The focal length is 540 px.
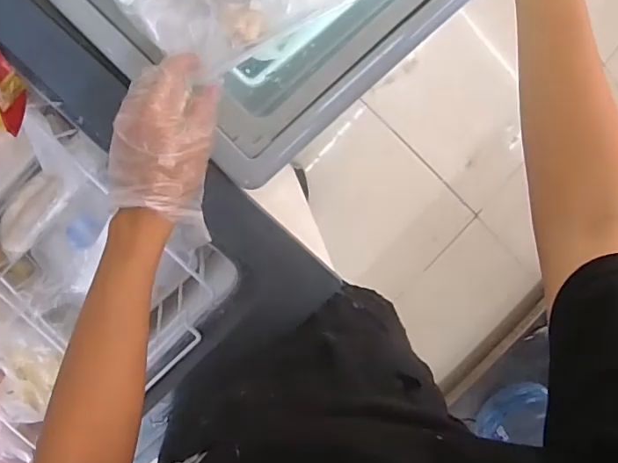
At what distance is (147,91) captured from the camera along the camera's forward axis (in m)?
0.392

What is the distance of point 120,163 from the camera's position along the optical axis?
1.353 feet

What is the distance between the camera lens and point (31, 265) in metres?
0.774

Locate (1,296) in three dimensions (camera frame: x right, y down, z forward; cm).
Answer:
(-41.6, 9.2, 64.8)

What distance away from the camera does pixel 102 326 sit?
0.374m

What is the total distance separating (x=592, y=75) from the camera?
342mm

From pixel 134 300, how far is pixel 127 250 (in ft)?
0.126

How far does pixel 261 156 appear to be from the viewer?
0.524m

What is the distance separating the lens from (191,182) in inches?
16.45

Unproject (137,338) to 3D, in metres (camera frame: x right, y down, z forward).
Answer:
(-0.130, 0.083, 0.393)

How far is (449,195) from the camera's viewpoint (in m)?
1.464

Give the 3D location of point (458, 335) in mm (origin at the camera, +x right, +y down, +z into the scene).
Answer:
(448, 311, 1563)

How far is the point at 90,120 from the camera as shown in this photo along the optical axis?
0.552 meters
